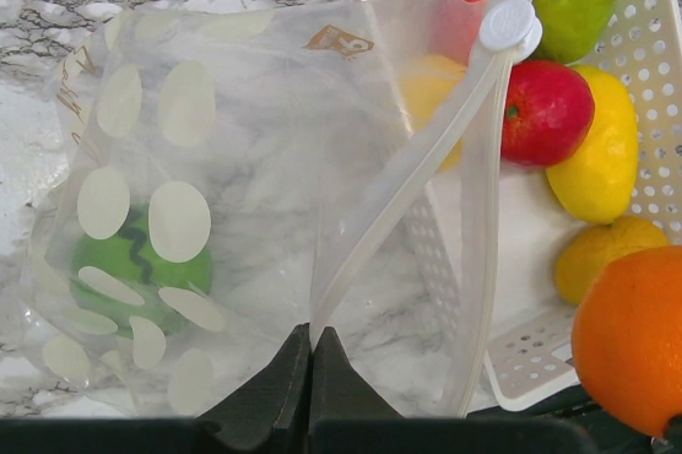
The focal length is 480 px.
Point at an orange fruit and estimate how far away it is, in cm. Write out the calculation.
Position in the image: (648, 336)
Edges: (648, 249), (648, 434)
Size in pixels = 434 - 249 = 185 px
Physical size ≈ 6.5 cm
Depth = focal length * physical size / size in pixels = 480 * 6.5 / 185 = 16.9 cm
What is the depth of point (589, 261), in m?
0.371
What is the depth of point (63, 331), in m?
0.324
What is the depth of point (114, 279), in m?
0.316
